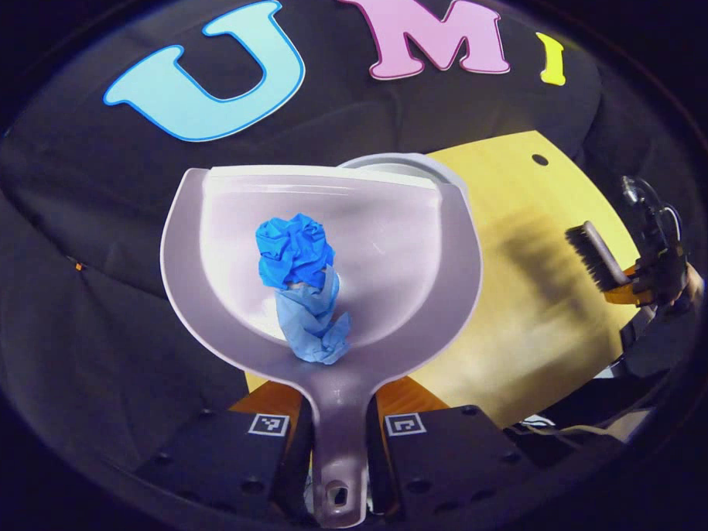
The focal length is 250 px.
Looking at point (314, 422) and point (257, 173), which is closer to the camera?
point (314, 422)

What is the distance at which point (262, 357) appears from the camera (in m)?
0.12

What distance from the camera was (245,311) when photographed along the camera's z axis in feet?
0.46

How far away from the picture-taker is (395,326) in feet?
0.50

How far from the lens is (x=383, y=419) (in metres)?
0.07

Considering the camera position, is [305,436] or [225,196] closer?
[305,436]

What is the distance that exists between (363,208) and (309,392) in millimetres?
128

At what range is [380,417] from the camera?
0.254 ft

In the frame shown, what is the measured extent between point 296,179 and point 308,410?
151mm

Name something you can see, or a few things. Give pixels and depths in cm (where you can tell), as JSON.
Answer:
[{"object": "lighter blue wad", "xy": [314, 326]}, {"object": "white garbage bin", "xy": [409, 163]}, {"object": "dark blue paper ball", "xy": [293, 248]}, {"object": "dustpan", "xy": [398, 260], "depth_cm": 16.1}, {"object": "broom", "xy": [591, 256]}, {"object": "yellow bench", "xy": [537, 330]}]

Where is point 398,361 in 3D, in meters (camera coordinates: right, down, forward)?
(0.025, 0.059, 0.123)

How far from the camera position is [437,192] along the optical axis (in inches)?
6.71

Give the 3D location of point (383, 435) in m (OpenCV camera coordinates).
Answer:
(0.011, 0.064, 0.064)

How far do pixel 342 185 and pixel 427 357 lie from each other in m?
0.13

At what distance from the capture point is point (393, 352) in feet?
0.43

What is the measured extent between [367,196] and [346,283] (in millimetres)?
66

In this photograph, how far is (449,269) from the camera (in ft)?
0.52

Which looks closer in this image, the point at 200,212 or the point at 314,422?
the point at 314,422
